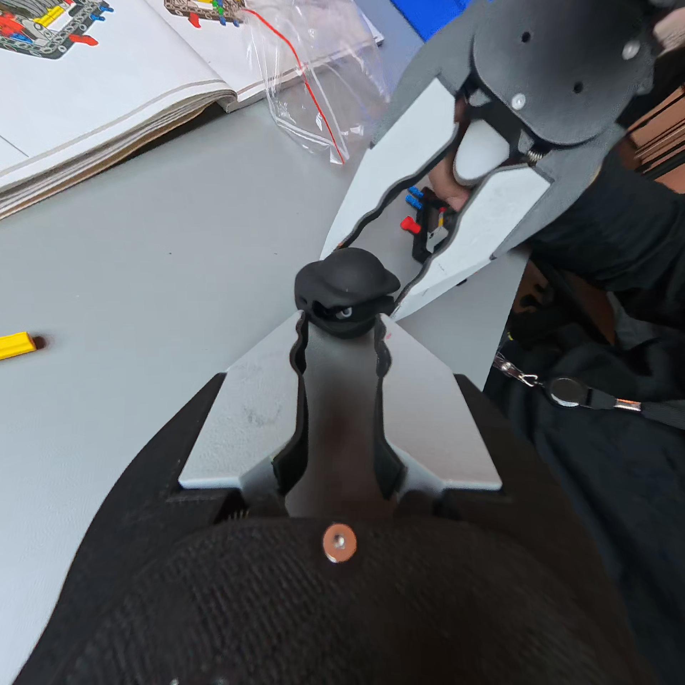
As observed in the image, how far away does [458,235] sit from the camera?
0.15 metres

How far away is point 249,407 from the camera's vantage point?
81mm

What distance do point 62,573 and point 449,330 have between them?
0.805ft

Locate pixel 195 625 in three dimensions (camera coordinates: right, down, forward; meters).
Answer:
(-0.021, 0.040, 0.041)

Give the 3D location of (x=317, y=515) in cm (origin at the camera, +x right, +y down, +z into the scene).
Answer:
(-1.2, 8.5, 14.2)

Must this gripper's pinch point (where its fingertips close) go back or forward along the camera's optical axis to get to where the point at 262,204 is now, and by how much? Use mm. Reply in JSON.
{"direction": "forward", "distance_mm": 30}

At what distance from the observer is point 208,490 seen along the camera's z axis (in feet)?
0.20

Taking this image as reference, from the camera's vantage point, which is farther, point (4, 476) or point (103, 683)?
point (4, 476)

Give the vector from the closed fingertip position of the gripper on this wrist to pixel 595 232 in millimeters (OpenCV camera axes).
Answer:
(264, -99, 148)

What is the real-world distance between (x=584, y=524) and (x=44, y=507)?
33.0 centimetres

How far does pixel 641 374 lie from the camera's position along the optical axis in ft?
0.90

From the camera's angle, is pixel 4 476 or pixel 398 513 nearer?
pixel 398 513

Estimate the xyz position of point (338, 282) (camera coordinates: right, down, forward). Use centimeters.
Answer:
(-0.2, -3.0, 14.3)

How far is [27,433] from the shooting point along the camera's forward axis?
0.334ft

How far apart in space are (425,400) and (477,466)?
2.2 centimetres

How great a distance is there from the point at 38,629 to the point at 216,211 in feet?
0.60

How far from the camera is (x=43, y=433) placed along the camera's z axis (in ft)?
0.34

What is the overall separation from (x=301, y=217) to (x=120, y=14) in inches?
5.56

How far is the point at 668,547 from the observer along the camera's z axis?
197 mm

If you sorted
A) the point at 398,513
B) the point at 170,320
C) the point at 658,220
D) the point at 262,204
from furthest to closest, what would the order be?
the point at 658,220, the point at 262,204, the point at 170,320, the point at 398,513

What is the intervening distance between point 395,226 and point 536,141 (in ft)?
0.39

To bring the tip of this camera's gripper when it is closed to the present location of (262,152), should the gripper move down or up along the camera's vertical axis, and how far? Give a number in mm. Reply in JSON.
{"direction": "up", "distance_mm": 114}

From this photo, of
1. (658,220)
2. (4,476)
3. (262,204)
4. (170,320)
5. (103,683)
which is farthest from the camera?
(658,220)

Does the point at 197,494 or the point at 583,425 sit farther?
the point at 583,425

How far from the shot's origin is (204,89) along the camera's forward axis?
16.4cm

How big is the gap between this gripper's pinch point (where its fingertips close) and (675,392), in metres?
0.32

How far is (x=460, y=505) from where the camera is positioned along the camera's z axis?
5.9cm
